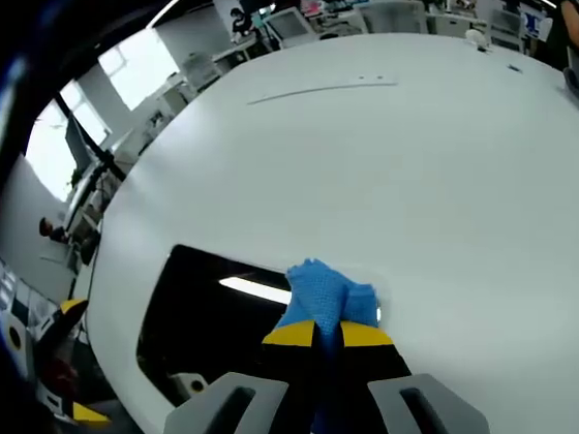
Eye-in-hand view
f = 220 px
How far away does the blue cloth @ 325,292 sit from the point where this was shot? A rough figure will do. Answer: 11 cm.
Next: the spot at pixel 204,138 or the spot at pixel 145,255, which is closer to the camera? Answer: The spot at pixel 145,255.
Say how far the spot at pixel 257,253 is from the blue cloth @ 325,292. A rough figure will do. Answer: 9 cm.
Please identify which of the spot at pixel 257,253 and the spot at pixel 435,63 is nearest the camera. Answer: The spot at pixel 257,253.
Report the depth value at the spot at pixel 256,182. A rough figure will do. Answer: 24 cm.
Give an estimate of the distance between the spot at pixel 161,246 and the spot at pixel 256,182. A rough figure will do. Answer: 15 cm.
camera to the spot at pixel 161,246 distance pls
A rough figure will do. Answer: 25 cm.
